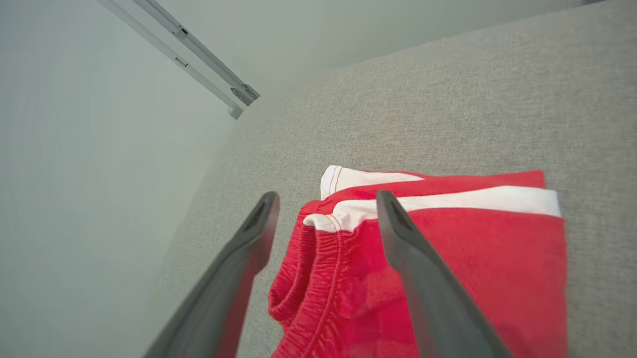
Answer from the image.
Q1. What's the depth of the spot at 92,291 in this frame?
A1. Its depth is about 57.3 cm.

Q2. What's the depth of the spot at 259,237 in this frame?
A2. Its depth is about 8.4 cm.

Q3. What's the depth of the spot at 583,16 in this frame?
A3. Its depth is about 20.0 cm.

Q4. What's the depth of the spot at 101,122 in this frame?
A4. Its depth is about 60.9 cm.

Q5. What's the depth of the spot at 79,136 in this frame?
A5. Its depth is about 57.4 cm.

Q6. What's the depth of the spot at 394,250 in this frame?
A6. Its depth is about 8.3 cm.

